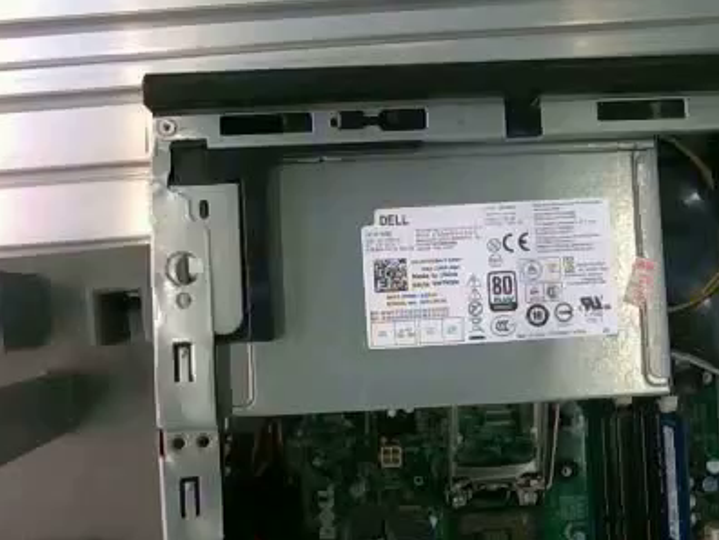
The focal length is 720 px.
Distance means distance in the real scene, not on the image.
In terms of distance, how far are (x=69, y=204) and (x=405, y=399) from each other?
0.238 m

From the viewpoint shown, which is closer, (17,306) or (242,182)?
(242,182)

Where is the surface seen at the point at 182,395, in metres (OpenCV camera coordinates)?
(-0.050, 0.035, 0.203)

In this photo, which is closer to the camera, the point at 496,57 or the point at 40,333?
the point at 40,333

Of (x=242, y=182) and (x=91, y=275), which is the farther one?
(x=91, y=275)

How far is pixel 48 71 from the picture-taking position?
1.232 ft

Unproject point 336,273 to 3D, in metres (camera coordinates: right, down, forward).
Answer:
(-0.007, 0.001, 0.219)

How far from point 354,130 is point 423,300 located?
55 mm

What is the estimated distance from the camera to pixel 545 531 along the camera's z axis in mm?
361

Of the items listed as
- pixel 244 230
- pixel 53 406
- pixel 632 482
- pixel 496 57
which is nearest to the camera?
pixel 244 230

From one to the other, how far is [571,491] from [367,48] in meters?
0.252

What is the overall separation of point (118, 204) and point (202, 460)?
0.210 meters

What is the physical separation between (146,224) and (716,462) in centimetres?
31.3

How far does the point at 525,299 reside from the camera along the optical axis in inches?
8.74

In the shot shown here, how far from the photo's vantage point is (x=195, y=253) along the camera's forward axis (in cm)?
20.4

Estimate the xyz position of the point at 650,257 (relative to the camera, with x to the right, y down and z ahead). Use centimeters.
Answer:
(9.0, -0.4, 22.4)

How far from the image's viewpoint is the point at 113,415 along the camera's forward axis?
364 millimetres

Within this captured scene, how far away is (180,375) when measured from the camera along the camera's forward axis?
203 millimetres

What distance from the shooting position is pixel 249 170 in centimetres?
21.0

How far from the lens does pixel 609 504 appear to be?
0.359 m

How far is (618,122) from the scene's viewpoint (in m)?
0.217

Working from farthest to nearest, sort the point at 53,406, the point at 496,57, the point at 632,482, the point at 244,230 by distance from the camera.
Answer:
1. the point at 496,57
2. the point at 632,482
3. the point at 53,406
4. the point at 244,230

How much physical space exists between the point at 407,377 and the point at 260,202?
68 mm
